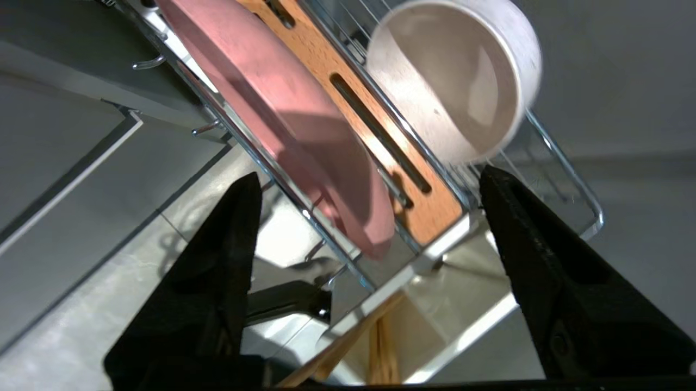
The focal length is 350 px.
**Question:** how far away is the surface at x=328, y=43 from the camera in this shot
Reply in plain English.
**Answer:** That's 0.254 metres.

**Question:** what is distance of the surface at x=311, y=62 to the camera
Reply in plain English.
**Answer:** Looks like 0.256 metres.

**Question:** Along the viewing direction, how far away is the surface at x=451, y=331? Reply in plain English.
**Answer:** The camera is 0.276 metres from the surface at x=451, y=331.

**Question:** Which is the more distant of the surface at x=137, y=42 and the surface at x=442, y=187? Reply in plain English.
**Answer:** The surface at x=137, y=42, by depth.

